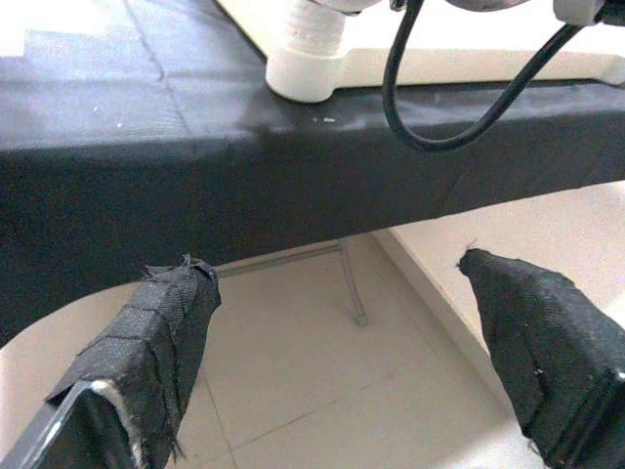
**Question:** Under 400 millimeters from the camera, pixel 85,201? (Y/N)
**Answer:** Y

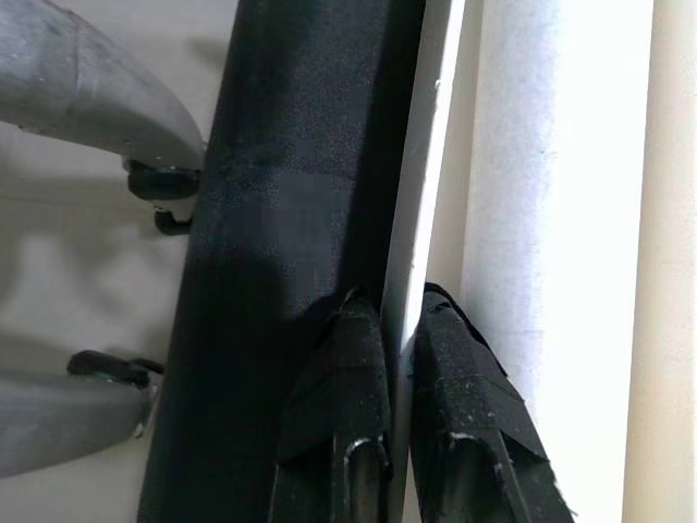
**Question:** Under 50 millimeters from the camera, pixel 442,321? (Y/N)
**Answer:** N

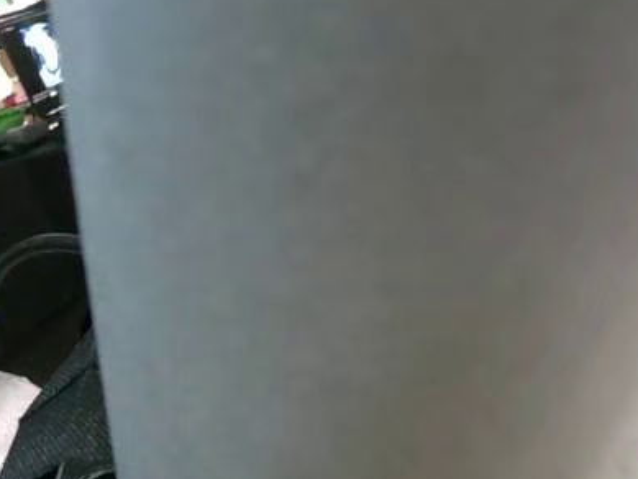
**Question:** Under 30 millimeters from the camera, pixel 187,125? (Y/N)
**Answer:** N

